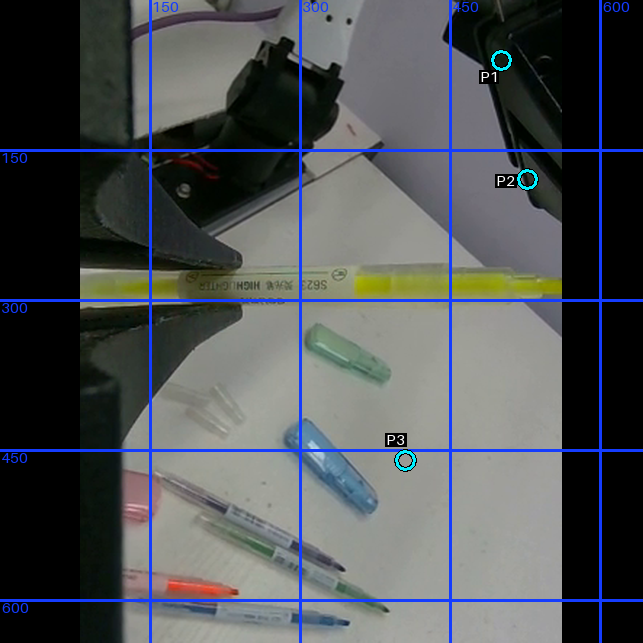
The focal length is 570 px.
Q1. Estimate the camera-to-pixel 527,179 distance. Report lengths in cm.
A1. 16.2 centimetres.

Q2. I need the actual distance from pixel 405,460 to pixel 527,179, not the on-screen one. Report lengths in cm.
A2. 35.7 centimetres.

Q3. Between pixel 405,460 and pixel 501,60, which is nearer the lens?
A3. Pixel 501,60.

